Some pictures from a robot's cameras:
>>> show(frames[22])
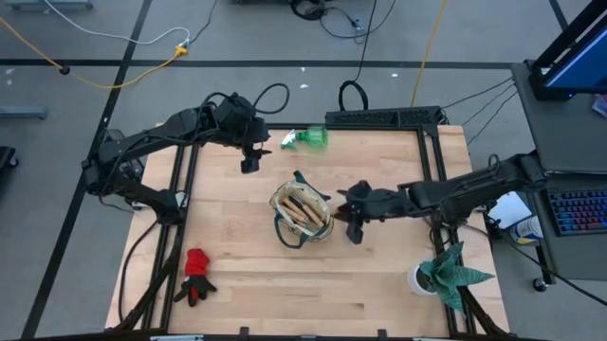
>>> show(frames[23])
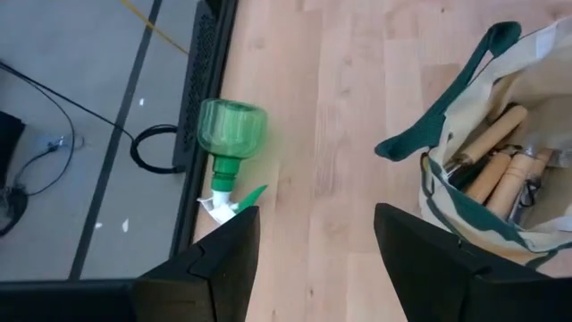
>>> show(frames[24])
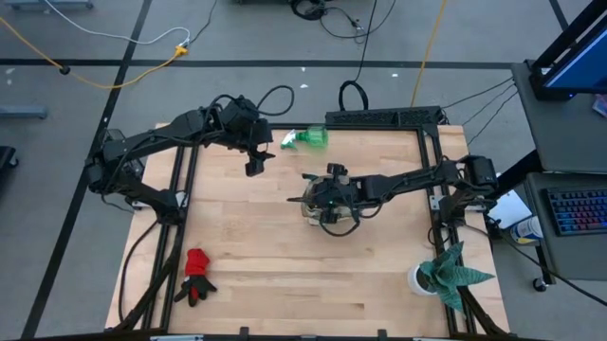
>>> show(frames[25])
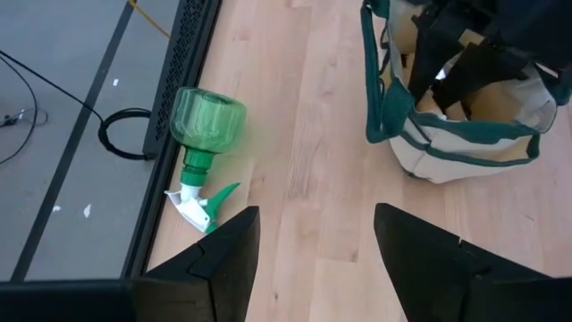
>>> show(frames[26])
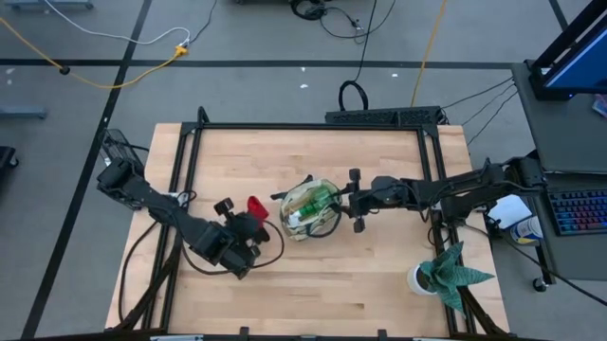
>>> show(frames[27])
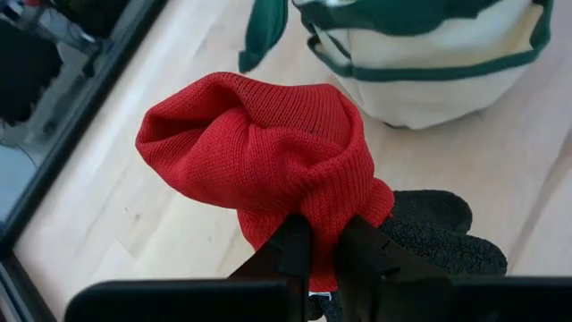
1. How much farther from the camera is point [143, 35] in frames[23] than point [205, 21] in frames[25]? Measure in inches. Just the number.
56.2
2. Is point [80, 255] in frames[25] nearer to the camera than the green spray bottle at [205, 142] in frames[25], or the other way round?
green spray bottle at [205, 142] in frames[25]
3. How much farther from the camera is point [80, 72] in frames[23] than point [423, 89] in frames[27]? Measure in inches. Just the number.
68.2
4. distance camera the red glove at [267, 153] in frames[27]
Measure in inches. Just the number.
3.2
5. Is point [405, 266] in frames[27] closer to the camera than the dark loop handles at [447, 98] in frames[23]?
Yes
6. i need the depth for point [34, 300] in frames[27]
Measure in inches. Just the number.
13.3
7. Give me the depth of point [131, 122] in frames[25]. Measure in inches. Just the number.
54.3
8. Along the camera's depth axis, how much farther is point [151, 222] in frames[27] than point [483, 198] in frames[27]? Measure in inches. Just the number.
4.4
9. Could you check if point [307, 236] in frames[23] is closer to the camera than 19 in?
Yes
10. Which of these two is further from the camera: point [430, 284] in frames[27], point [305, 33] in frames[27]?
point [305, 33] in frames[27]
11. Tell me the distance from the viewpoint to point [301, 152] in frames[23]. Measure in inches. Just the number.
15.5
